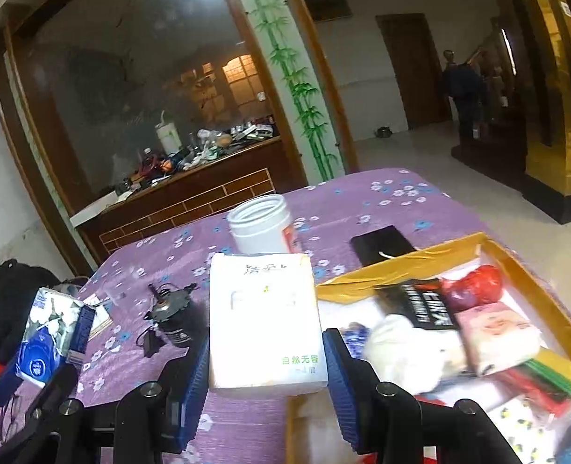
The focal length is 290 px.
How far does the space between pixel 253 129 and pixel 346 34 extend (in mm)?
3755

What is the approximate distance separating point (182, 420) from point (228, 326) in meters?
0.048

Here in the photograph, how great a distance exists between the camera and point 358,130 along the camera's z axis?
13.962 ft

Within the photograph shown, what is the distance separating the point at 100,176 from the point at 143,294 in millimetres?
1286

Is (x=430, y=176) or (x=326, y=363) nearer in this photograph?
(x=326, y=363)

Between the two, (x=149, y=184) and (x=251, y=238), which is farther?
(x=149, y=184)

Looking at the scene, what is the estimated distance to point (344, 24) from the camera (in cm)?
355.6

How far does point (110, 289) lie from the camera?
0.553 m

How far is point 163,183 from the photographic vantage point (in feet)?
3.932

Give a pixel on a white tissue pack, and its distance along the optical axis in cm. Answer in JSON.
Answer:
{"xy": [266, 324], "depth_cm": 11.0}

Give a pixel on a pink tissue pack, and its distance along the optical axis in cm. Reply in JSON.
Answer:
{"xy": [497, 336], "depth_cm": 15.0}

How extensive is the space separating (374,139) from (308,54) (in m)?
3.387

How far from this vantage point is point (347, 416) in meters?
0.072

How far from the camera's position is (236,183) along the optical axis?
1.236m

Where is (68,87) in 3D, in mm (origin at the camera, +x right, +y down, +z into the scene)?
(-1186, -865, 1123)

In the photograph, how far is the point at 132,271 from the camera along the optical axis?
1.980ft

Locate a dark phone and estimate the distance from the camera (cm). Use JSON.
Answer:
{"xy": [382, 243], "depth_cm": 39.5}

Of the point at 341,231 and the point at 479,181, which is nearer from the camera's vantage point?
the point at 341,231

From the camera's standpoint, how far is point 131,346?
14.00 inches

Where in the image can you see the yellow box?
[548,313]

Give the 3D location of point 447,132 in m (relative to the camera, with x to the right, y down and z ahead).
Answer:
(2.412, -1.516, 3.612)
